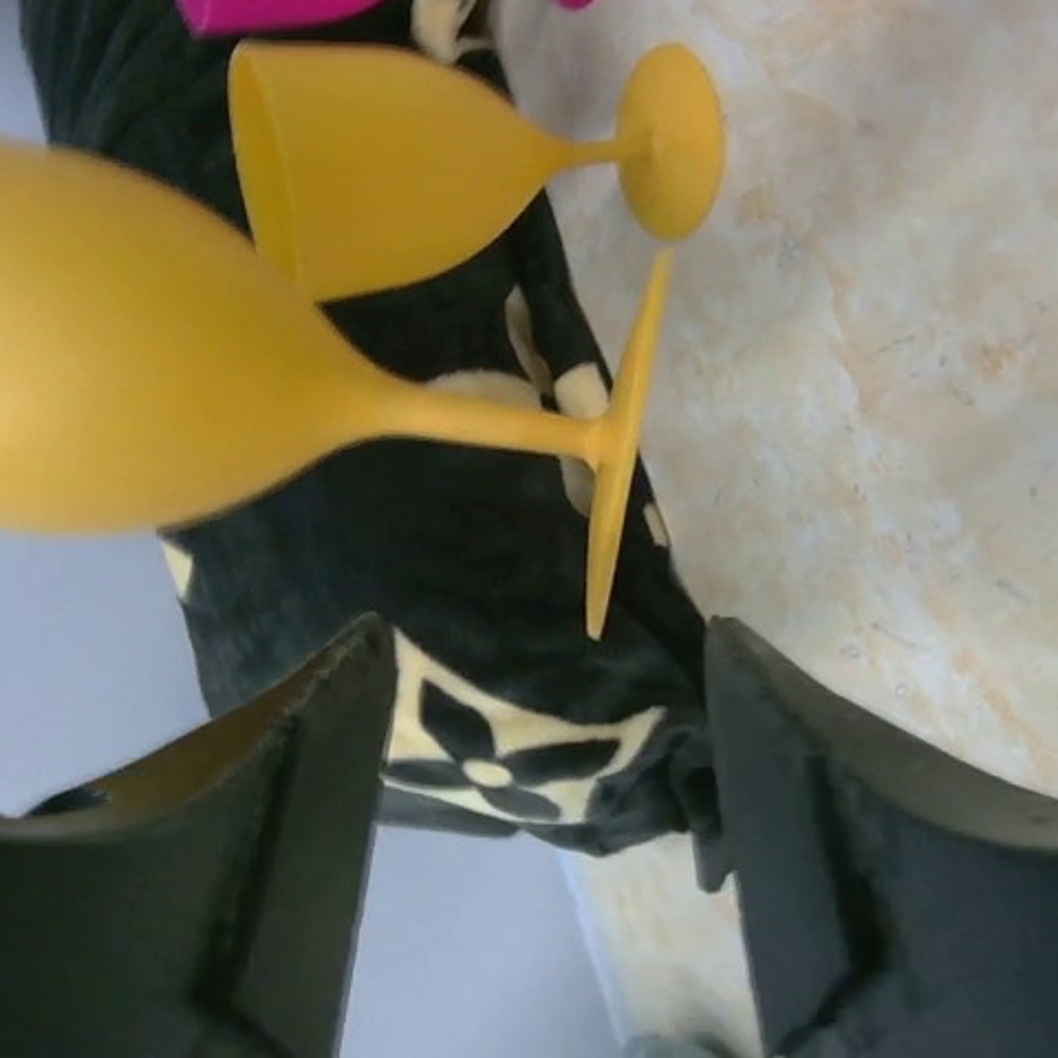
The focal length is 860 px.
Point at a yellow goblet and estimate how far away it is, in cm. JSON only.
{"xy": [386, 164], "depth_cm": 27.3}
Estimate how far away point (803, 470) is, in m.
0.335
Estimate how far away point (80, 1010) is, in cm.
5.7
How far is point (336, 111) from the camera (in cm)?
26.4
